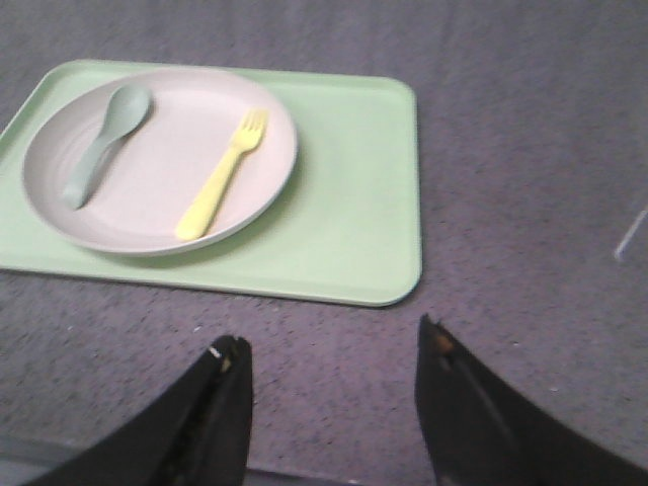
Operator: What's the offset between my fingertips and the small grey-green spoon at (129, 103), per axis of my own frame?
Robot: Looks like 0.187 meters left, 0.017 meters up and 0.388 meters forward.
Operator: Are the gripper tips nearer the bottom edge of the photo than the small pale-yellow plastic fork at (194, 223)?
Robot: Yes.
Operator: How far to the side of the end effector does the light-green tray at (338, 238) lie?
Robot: For the light-green tray at (338, 238): 0.009 meters right.
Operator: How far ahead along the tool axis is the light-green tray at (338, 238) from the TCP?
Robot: The light-green tray at (338, 238): 0.270 meters.
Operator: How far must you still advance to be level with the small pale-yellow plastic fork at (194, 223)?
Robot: Estimated 0.272 meters.
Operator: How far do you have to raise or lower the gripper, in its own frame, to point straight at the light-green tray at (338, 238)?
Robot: In gripper coordinates, the vertical correction needed to align with the light-green tray at (338, 238) is 0.073 meters down.
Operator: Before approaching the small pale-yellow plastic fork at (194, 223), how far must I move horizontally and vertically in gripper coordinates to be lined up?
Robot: The alignment correction needed for the small pale-yellow plastic fork at (194, 223) in the gripper's own frame is 0.104 meters left and 0.061 meters down.
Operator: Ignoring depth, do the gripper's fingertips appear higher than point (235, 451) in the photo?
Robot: Yes.
